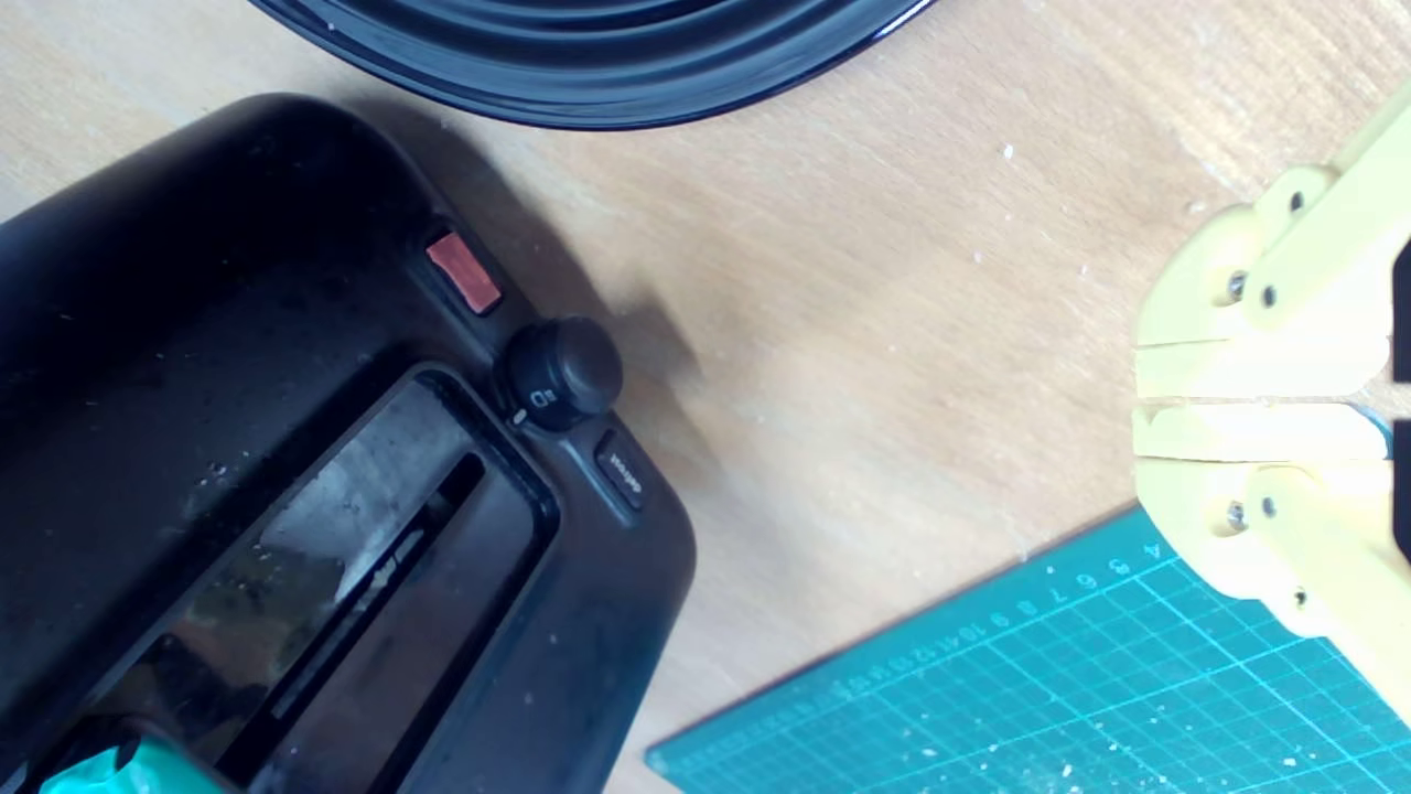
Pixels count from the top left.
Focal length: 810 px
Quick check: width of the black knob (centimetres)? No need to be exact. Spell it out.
Four centimetres

